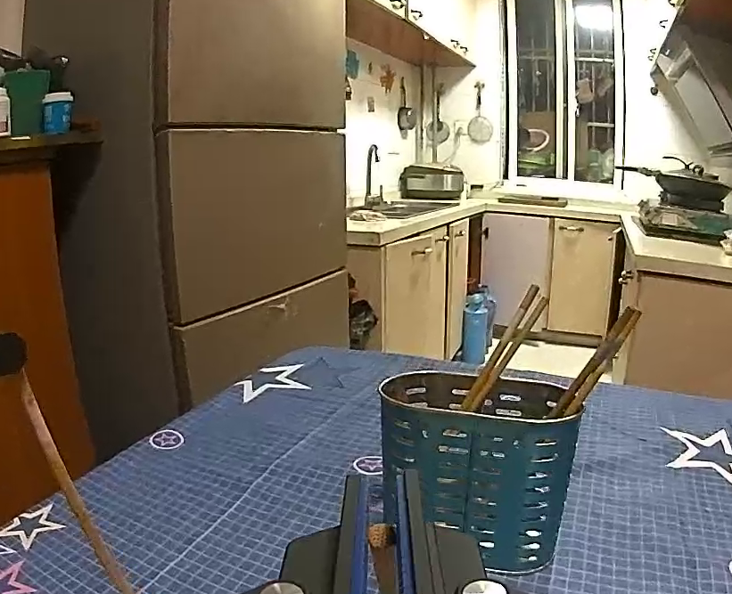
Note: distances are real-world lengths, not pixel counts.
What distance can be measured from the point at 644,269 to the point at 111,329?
4.556 feet

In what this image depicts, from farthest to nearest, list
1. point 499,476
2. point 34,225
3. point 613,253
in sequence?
point 613,253 → point 34,225 → point 499,476

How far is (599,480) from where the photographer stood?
0.506 meters

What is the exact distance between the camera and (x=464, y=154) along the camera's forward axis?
343.7cm

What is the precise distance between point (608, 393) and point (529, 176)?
2.987 metres

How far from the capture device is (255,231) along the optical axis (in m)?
1.076

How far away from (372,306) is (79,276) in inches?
39.87

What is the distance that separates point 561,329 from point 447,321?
86.4 centimetres

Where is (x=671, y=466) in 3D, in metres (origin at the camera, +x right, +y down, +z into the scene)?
(0.339, 0.181, 0.519)

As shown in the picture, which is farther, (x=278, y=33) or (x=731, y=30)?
(x=731, y=30)

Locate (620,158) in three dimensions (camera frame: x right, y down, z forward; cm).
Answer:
(160.2, -90.3, 314.4)

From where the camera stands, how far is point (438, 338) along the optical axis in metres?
2.473

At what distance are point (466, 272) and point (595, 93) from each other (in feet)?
5.187

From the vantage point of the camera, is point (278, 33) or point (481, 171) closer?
point (278, 33)

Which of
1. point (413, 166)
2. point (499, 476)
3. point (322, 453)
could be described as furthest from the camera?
point (413, 166)

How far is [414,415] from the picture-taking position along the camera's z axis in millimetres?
384

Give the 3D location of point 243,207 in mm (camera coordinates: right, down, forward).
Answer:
(-235, -174, 1037)

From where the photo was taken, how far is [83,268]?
41.58 inches

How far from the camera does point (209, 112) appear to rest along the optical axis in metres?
0.921

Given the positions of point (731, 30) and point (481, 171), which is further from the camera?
point (481, 171)

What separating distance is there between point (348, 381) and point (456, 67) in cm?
305.4

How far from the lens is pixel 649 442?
574mm

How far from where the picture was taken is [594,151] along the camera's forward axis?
10.688 feet
